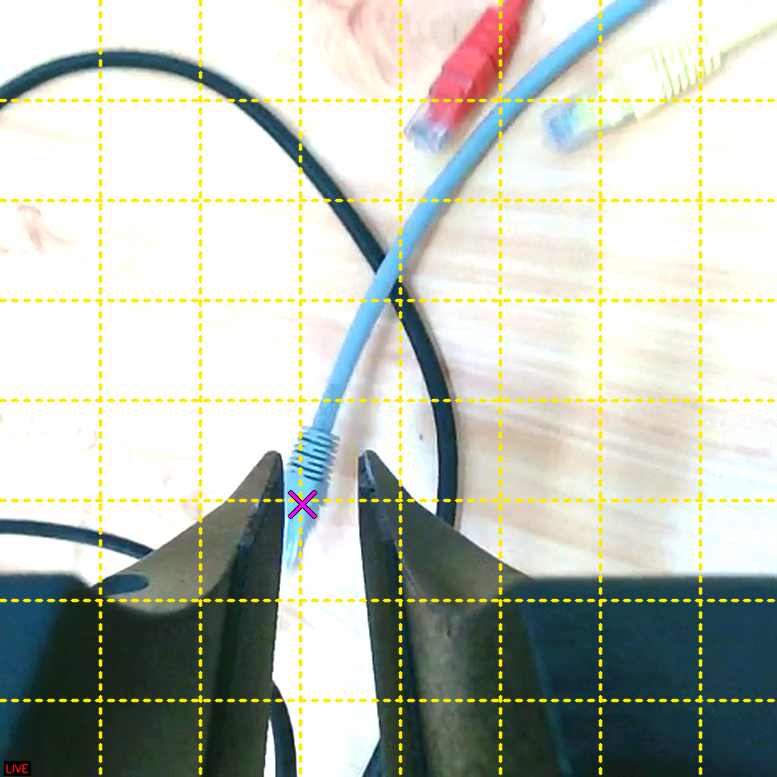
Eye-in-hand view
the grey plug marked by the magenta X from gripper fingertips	55 millimetres
